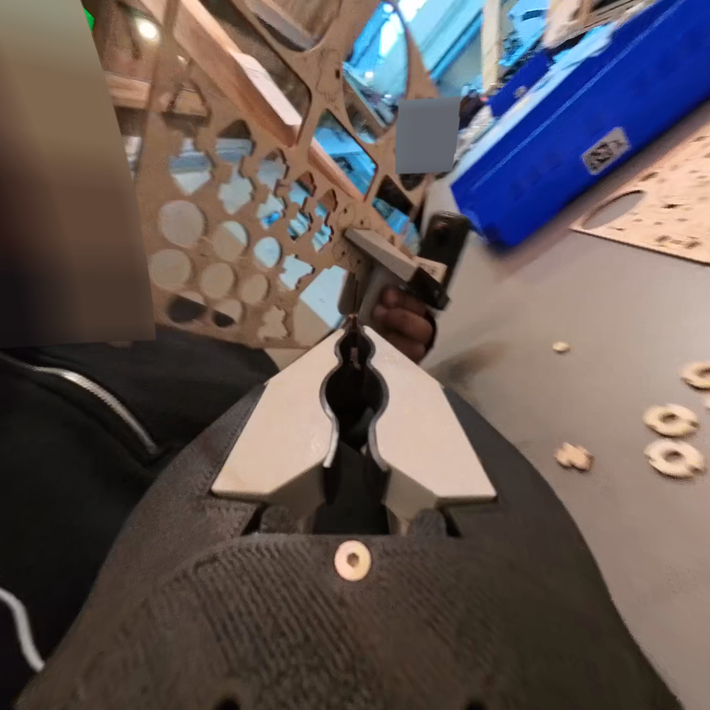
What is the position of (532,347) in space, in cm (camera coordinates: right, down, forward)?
(15.4, -0.6, 25.8)

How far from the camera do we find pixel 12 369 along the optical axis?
189 millimetres

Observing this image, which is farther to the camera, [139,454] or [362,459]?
[362,459]

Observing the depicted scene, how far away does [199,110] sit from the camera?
111 mm

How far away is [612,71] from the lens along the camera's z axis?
0.309 meters

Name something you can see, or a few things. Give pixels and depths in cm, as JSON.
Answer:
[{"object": "blue bin", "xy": [576, 134], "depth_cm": 34.2}, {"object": "grey table", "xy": [557, 345], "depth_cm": 23.5}]

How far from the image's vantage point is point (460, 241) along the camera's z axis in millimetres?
297

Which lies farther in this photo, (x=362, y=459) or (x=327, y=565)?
(x=362, y=459)

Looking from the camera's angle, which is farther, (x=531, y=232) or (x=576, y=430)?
(x=531, y=232)

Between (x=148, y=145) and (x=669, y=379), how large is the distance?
0.266 meters

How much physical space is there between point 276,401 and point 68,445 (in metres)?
0.185

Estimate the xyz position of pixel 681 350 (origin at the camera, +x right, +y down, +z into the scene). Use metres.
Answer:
(0.187, -0.002, 0.171)

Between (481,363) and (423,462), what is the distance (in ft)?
0.824

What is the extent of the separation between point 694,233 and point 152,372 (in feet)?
1.396

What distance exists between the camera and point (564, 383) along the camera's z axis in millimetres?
212

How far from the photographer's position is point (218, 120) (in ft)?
0.363

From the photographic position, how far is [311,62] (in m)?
0.127

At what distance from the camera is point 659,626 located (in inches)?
4.37
